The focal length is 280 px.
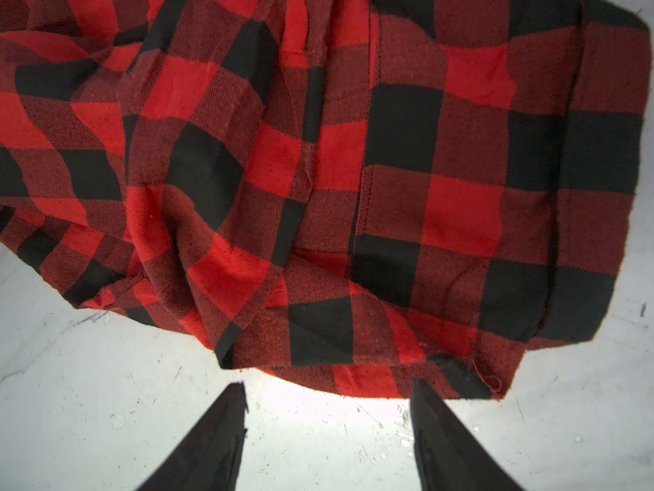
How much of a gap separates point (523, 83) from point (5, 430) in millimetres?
596

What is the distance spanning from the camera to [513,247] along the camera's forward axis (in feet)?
0.535

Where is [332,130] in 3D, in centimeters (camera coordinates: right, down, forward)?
(0.3, -7.0, 17.6)

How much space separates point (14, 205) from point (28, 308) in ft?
0.484

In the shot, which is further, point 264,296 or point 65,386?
point 65,386

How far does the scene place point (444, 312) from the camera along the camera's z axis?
0.172 m

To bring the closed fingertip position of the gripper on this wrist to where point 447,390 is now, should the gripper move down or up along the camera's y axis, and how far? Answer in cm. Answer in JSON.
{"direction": "down", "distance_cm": 2.8}

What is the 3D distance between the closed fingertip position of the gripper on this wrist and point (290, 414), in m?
0.143

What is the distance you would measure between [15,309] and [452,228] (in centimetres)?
46.0

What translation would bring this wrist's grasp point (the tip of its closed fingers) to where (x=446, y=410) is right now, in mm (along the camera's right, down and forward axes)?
(35, -6, -18)

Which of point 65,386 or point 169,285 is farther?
point 65,386

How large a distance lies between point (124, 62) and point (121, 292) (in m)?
0.161

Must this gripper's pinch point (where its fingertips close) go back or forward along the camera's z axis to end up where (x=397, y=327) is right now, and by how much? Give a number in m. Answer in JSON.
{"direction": "forward", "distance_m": 0.056}

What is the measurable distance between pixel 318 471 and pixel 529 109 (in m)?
0.267

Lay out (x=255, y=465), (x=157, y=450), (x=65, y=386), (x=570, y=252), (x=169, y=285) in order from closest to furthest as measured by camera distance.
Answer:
1. (x=570, y=252)
2. (x=169, y=285)
3. (x=255, y=465)
4. (x=157, y=450)
5. (x=65, y=386)

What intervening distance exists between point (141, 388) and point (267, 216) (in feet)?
0.703

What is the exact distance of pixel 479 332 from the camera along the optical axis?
0.165 m

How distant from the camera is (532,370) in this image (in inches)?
6.59

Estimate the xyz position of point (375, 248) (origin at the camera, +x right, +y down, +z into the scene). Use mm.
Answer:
(31, 2, 176)

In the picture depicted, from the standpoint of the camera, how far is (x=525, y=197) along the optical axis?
0.527ft

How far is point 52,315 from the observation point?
0.292 meters

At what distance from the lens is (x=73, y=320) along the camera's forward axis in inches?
11.13

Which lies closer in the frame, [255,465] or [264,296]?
[264,296]

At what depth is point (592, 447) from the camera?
0.161 metres

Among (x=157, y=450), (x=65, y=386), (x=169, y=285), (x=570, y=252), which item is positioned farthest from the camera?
(x=65, y=386)

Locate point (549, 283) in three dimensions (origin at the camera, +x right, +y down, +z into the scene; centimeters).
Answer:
(12.5, 2.0, 15.7)

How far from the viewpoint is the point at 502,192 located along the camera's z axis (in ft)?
0.533
